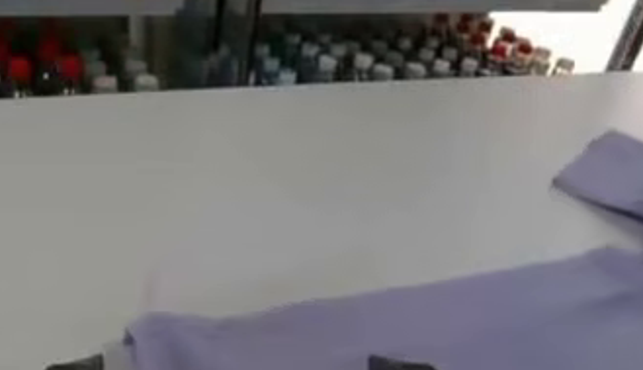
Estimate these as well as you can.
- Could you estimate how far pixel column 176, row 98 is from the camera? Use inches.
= 18.4
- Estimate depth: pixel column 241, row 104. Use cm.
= 48.2
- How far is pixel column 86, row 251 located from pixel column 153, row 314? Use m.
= 0.053
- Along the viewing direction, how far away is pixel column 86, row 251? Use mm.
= 298
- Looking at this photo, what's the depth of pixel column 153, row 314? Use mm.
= 272
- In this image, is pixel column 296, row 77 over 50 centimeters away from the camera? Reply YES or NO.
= YES
